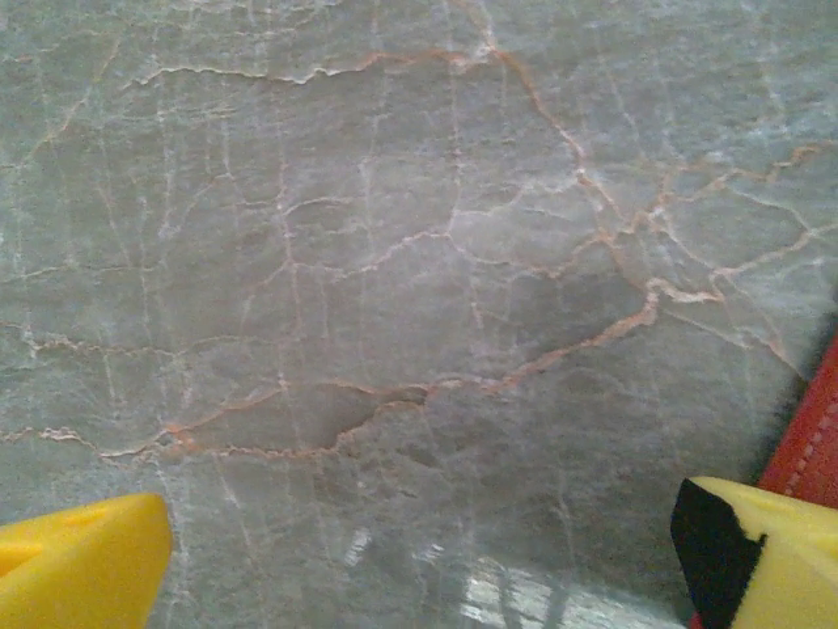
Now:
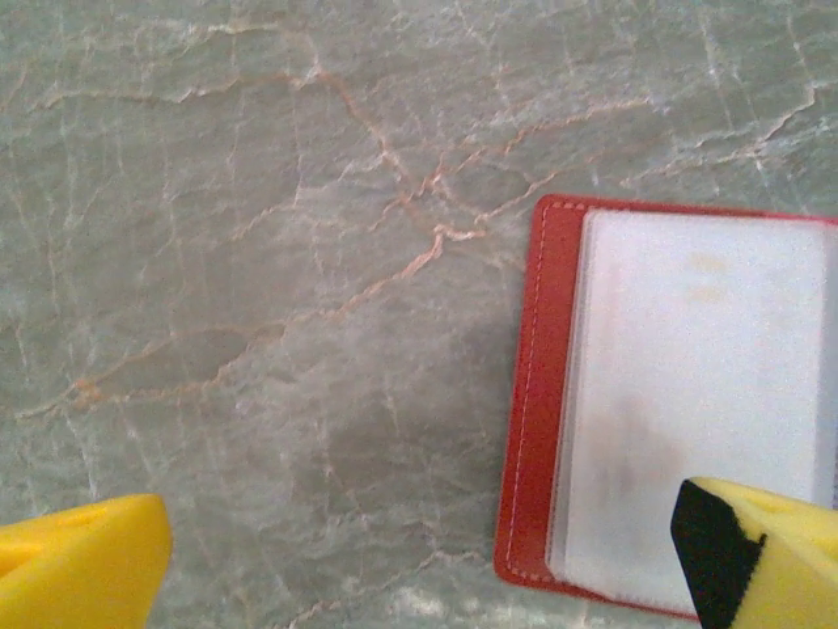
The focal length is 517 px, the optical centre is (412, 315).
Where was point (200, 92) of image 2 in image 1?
[330, 71]
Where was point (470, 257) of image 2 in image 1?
[699, 329]
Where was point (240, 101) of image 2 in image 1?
[381, 86]
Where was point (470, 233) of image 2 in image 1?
[702, 295]
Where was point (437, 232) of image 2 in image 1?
[652, 289]
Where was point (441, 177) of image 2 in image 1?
[664, 210]
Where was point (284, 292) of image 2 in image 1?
[429, 348]
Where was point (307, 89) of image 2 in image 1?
[474, 73]
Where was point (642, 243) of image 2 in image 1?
out of view
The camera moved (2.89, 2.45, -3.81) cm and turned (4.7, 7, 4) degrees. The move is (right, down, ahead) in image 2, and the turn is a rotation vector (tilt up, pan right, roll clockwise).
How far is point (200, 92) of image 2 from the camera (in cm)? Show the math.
Match in image 1: (330, 71)
Lens distortion: small
With the camera's turn undone = (330, 71) rotated by (-4.7, -7, -4) degrees = (252, 123)
Shift in x = 252 - 200 = 52 px
Pixels from centre = 252 - 412 = -160 px
Depth = (focal length * move right - pixels from centre * move ahead) / shift = (517 * 2.89 - (-160) * (-3.81)) / 52 = (1494.13 - 609.6) / 52 = 884.53 / 52 = 17.0 cm
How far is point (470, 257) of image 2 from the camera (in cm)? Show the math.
Match in image 1: (699, 329)
Lens distortion: small
With the camera's turn undone = (699, 329) rotated by (-4.7, -7, -4) degrees = (624, 353)
Shift in x = 624 - 470 = 154 px
Pixels from centre = 624 - 412 = 212 px
Depth = (focal length * move right - pixels from centre * move ahead) / shift = (517 * 2.89 - 212 * (-3.81)) / 154 = (1494.13 - (-807.72)) / 154 = 2301.85 / 154 = 14.9 cm
